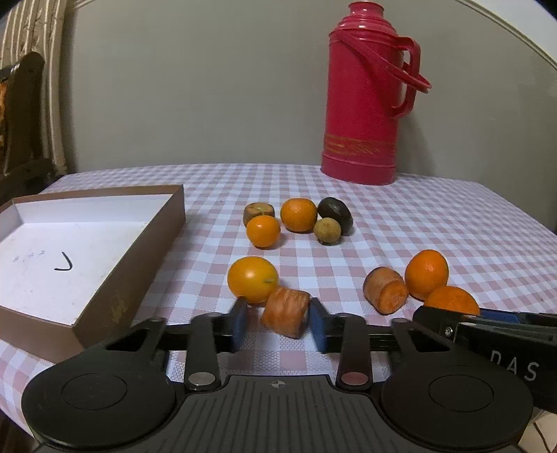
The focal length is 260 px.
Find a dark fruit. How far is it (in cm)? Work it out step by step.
Location: (335, 210)
Endpoints: (321, 200), (351, 226)
Size in the image = √((351 − 321)² + (226 − 200)²) = 40 px
True size ≈ 4.1 cm
Distance from the camera = focal length × true size ÷ size in the image = 260 × 4.1 ÷ 40 = 26.6 cm
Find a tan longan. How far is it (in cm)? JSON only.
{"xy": [327, 231], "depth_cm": 23.9}
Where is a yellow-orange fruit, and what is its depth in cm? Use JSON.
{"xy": [253, 283], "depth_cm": 16.3}
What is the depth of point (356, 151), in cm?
41.8
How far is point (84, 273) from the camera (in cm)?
18.9
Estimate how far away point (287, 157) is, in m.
0.563
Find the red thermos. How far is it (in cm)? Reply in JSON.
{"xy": [367, 94], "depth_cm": 36.6}
